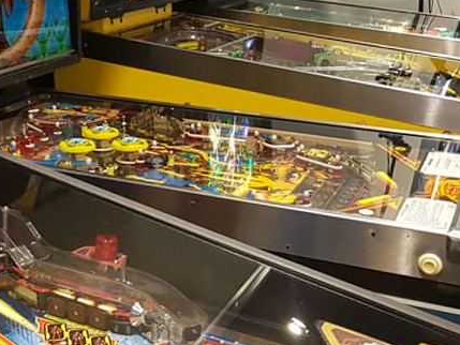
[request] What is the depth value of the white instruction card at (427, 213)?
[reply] 183cm
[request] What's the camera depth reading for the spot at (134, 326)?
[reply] 166cm
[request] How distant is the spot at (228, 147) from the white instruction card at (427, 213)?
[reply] 37cm
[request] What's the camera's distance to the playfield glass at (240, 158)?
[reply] 202cm
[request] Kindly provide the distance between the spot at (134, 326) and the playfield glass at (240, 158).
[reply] 45cm
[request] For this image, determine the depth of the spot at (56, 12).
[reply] 216cm
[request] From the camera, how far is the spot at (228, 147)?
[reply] 205cm
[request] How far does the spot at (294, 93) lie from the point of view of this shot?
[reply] 228cm
